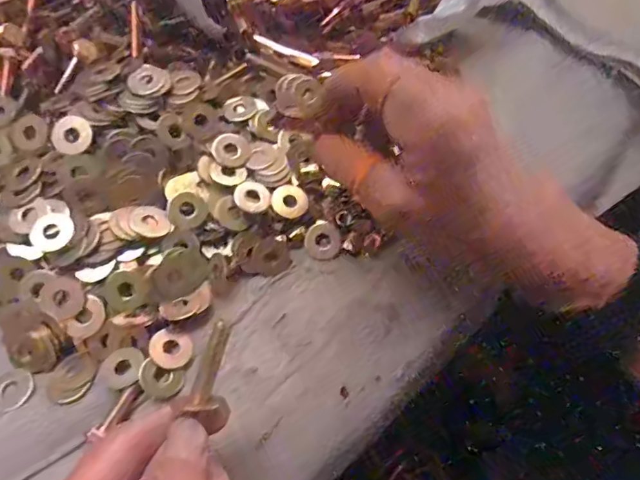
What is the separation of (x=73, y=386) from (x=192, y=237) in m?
0.09

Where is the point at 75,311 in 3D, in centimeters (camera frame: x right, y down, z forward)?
(-12.1, 3.6, 25.1)

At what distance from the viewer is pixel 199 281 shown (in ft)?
0.90

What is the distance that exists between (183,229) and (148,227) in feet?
0.06

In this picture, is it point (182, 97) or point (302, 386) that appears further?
point (182, 97)

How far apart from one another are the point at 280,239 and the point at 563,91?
0.737ft

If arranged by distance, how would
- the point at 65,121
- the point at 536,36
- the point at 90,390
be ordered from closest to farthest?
the point at 90,390, the point at 65,121, the point at 536,36

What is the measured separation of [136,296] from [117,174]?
0.213ft

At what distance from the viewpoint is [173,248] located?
0.889 ft

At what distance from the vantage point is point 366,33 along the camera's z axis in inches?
13.37

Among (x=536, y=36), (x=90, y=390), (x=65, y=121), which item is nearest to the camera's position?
(x=90, y=390)

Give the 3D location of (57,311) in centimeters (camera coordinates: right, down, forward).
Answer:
(-12.9, 3.5, 24.9)

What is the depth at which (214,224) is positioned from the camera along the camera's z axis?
28.0 centimetres

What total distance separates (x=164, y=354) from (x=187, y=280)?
41 millimetres

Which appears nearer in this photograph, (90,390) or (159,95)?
(90,390)

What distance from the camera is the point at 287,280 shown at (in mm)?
281

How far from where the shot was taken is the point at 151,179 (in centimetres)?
27.5

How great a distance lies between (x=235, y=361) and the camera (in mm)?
253

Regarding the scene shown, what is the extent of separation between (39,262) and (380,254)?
17.8cm

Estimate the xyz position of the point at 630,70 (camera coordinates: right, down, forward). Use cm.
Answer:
(20.1, -11.0, 32.7)

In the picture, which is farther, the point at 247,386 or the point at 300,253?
the point at 300,253

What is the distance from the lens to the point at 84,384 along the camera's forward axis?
247 mm

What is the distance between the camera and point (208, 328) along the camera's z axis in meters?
0.26
